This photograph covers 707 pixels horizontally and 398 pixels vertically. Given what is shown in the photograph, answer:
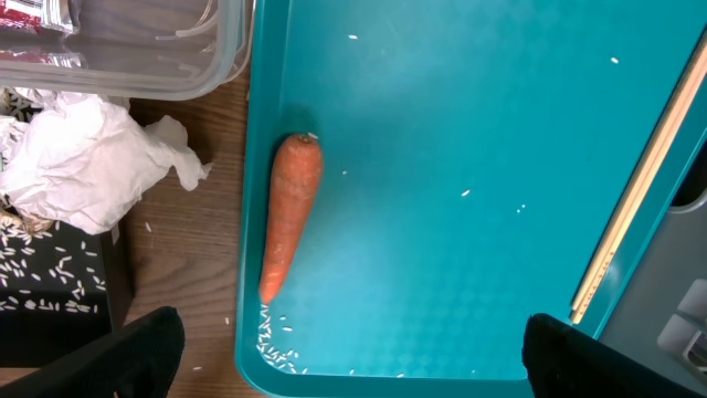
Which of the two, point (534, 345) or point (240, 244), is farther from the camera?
point (240, 244)

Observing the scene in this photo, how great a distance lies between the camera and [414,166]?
24.3cm

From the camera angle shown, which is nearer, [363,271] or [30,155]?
[30,155]

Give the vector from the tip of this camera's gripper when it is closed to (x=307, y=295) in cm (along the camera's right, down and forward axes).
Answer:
(-3.5, 4.0, 18.0)

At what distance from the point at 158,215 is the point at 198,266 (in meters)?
0.047

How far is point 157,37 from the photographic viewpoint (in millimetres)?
198

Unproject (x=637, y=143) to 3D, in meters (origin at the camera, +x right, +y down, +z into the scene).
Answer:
(0.202, -0.040, 0.253)

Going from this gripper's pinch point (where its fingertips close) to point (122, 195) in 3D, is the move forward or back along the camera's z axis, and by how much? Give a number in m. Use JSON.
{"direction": "forward", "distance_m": 0.082}

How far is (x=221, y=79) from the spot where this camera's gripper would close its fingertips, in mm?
92

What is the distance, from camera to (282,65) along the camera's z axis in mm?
210

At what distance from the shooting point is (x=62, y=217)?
0.579 feet

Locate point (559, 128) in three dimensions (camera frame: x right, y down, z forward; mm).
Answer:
(140, -48, 243)

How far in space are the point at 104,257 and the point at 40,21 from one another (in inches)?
4.96

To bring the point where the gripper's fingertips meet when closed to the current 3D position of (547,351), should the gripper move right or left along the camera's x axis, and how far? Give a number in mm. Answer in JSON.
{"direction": "right", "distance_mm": 47}

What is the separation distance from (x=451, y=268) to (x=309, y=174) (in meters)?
0.140

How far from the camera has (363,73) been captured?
0.217 meters

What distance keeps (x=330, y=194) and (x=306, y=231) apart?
0.033 meters

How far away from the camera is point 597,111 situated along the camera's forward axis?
0.241m

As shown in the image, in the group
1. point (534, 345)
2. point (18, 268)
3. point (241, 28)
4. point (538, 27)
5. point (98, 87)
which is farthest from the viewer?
point (18, 268)

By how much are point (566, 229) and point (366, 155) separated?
0.169 m

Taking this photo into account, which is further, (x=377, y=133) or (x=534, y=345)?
(x=377, y=133)

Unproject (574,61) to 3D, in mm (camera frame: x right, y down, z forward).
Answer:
(140, -88, 226)

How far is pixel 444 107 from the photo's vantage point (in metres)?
0.229

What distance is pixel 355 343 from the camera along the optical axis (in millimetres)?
300

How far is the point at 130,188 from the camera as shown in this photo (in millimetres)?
176

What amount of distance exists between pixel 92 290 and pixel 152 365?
22.7cm

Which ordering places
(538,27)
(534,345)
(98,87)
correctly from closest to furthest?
(534,345) < (98,87) < (538,27)
